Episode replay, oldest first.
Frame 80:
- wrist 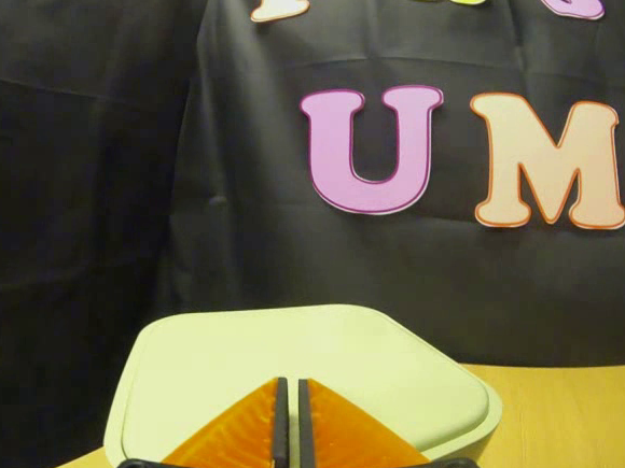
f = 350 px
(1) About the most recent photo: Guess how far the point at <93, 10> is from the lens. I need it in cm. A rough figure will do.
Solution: Around 41 cm
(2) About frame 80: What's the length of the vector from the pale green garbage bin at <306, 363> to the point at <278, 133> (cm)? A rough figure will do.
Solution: Around 62 cm
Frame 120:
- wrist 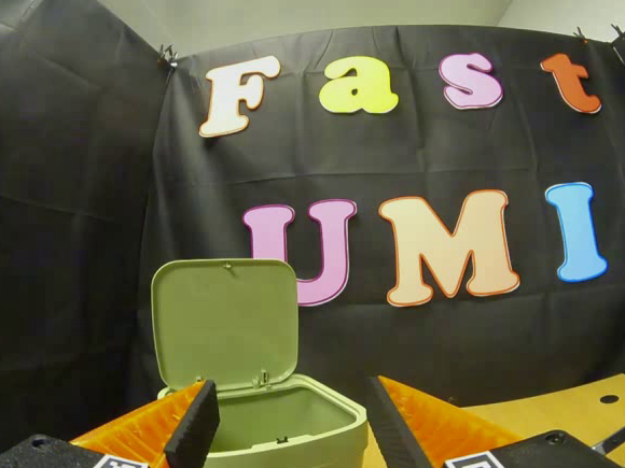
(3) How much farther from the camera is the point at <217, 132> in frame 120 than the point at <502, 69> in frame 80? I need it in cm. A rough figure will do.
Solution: 41 cm
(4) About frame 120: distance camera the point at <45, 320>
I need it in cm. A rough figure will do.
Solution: Around 51 cm
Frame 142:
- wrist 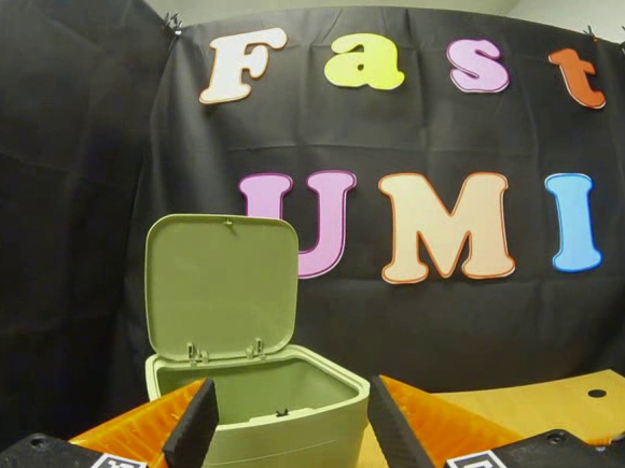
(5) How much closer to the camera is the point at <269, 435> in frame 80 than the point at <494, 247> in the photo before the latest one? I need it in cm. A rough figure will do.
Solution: 63 cm
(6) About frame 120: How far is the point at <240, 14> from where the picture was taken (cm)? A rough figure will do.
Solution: Around 154 cm
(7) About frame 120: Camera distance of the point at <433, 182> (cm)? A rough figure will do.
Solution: Around 80 cm
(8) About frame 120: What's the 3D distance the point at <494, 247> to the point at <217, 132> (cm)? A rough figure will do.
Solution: Around 83 cm
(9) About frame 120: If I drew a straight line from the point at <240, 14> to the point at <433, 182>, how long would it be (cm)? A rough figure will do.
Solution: Around 164 cm
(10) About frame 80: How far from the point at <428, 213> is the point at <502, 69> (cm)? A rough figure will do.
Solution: Around 38 cm
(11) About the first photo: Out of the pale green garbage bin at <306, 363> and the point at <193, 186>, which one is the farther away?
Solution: The point at <193, 186>
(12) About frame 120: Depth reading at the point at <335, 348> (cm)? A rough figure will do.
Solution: Around 79 cm
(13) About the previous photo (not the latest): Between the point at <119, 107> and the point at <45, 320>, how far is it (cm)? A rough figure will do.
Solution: Around 64 cm
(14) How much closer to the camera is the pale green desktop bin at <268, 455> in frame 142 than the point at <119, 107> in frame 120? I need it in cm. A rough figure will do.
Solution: 53 cm
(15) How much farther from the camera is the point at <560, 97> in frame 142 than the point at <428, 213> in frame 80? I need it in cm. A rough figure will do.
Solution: 10 cm
